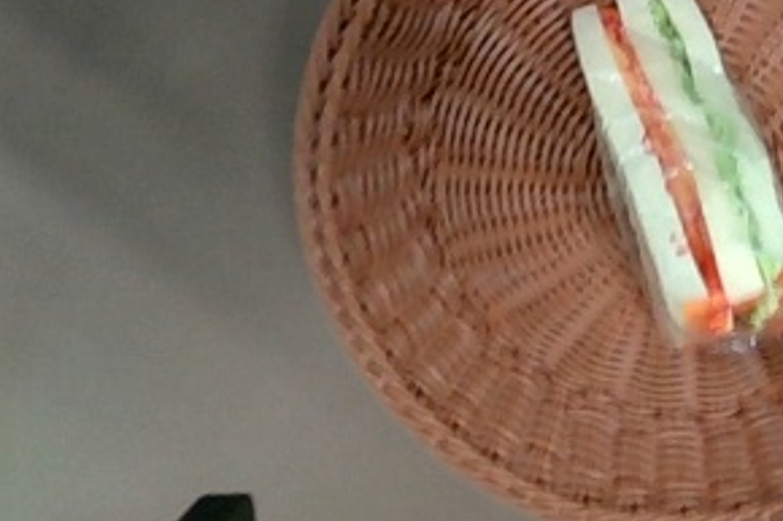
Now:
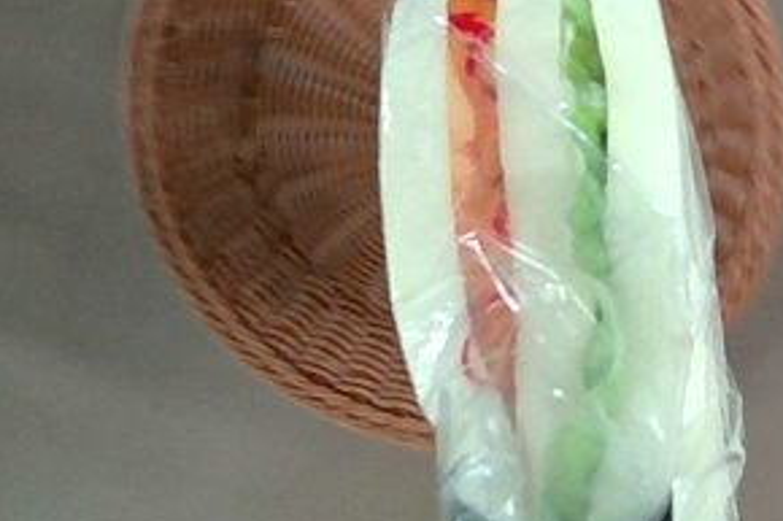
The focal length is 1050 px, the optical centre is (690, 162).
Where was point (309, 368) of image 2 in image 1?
[412, 378]
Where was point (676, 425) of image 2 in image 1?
moved
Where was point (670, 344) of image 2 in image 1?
moved
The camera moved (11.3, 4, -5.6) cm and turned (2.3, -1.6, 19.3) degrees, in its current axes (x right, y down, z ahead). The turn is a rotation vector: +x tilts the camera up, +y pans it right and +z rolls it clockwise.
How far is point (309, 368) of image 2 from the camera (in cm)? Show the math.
Same point in image 1: (412, 378)
Lens distortion: small
Without the rotation = (412, 378) rotated by (-2.3, 1.6, -19.3) degrees = (534, 496)
Shift in x = 534 − 309 = 225 px
Pixels from centre = 534 − 690 = -156 px
Depth = (focal length × move right − pixels from centre × move ahead) ÷ shift = (1050 × 11.3 − (-156) × (-5.6)) ÷ 225 = (11865 − 873.6) ÷ 225 = 10991.4 ÷ 225 = 48.9 cm
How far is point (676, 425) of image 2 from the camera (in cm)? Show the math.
Same point in image 1: it moved, so can't triangulate
Estimated depth ≈ 14.3 cm
